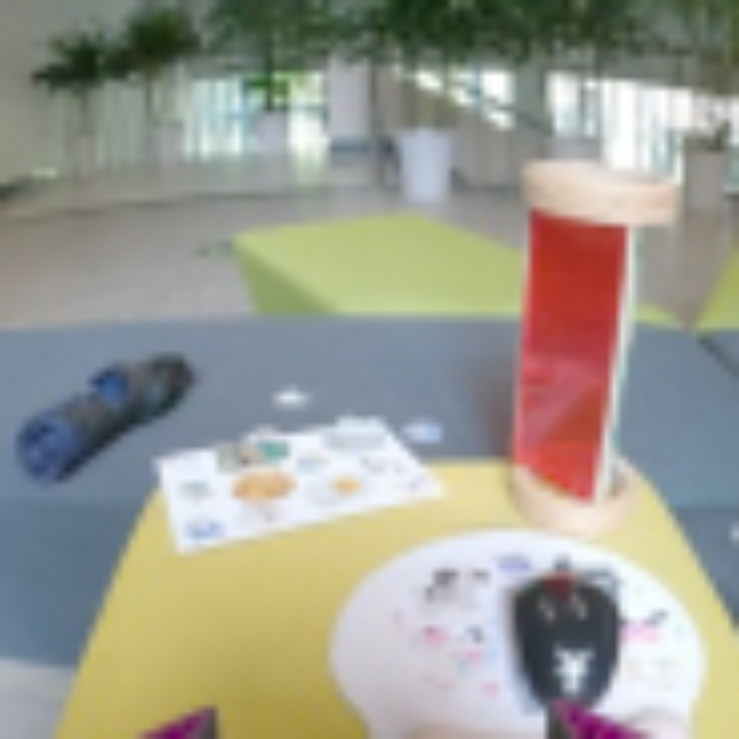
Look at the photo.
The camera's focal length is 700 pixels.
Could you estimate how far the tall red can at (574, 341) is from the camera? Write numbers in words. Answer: Forty-seven centimetres
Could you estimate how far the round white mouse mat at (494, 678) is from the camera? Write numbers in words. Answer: Thirty-seven centimetres
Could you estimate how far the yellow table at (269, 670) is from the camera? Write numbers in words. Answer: Thirty-eight centimetres
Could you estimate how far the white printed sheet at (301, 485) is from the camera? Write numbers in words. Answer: Fifty-six centimetres
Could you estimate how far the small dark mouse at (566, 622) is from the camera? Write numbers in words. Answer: Thirty-six centimetres
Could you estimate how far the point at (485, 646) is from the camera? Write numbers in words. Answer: Thirty-nine centimetres
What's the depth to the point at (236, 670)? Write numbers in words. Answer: Thirty-eight centimetres
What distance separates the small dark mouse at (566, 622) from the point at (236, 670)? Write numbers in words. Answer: Nineteen centimetres
